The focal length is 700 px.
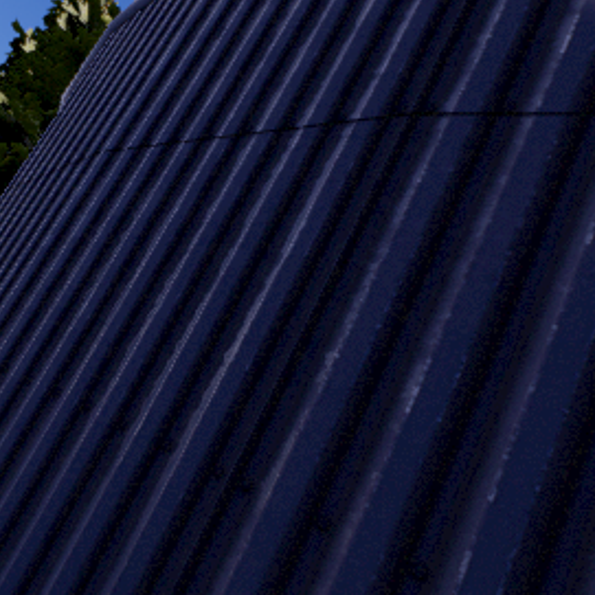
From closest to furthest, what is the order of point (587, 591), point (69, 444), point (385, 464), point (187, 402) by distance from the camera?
1. point (587, 591)
2. point (385, 464)
3. point (187, 402)
4. point (69, 444)

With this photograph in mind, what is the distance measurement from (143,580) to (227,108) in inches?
59.6

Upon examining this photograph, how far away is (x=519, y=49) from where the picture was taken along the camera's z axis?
173cm

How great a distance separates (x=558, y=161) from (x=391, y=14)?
80 cm

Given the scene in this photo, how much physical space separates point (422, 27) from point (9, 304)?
5.54 ft

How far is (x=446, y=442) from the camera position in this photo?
4.35ft

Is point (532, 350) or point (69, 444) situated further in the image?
point (69, 444)

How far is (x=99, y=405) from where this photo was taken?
6.04ft

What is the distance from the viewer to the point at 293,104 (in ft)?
6.93

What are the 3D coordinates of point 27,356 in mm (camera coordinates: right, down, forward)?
(-895, 197, 2205)

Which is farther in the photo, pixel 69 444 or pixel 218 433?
pixel 69 444

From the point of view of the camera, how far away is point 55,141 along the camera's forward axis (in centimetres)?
362

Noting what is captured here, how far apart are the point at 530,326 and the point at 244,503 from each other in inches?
24.6

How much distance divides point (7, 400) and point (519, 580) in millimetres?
1564

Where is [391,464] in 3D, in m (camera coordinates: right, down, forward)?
(0.15, 0.29, 1.35)

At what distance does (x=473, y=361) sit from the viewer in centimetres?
138

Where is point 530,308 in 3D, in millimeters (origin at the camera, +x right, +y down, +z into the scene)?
(401, 14, 1393)

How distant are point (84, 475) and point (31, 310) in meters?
0.86

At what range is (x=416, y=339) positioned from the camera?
1.46 m

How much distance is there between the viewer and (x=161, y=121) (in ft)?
8.50

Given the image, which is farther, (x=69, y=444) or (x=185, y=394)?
(x=69, y=444)

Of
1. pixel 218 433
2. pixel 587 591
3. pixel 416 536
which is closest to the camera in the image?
pixel 587 591

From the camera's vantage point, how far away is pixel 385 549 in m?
1.27
